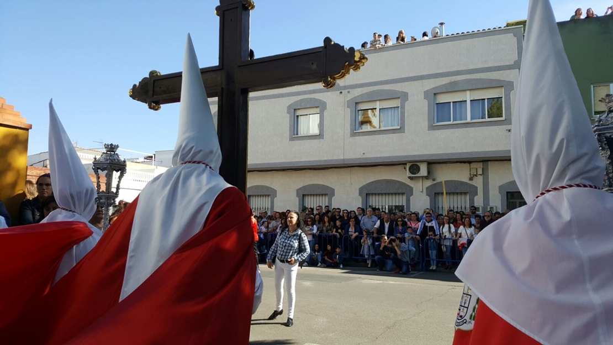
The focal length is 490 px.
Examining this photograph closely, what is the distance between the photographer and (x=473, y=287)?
1.96 metres

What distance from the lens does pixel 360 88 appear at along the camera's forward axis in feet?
67.3

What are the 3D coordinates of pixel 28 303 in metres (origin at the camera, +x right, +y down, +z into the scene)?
(-1.88, 0.89, 3.34)

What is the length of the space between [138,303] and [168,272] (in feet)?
0.72

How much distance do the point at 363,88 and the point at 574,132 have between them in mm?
18894

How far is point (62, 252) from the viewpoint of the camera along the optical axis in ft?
12.1

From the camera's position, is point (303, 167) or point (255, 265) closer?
point (255, 265)

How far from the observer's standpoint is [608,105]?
3287 mm

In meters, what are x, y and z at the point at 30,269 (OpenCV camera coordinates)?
(-1.96, 0.69, 3.51)

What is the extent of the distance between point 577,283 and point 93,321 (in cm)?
250

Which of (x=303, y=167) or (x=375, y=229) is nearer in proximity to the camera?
(x=375, y=229)

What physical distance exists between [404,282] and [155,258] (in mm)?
10080

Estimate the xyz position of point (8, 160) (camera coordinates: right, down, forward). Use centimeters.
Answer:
(-381, -16, 629)

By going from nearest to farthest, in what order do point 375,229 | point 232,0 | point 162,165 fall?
point 232,0, point 375,229, point 162,165

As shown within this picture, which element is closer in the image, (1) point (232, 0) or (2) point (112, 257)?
(2) point (112, 257)

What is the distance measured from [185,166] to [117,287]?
0.84 m

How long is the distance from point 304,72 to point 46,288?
8.32ft

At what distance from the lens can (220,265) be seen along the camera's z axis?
8.54 ft

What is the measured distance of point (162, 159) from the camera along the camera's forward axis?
44.1m

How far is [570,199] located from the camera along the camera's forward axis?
1.87m

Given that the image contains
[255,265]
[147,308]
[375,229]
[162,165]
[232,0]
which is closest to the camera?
[147,308]

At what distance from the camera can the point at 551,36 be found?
2.07 m

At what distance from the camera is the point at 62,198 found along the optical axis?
13.5ft
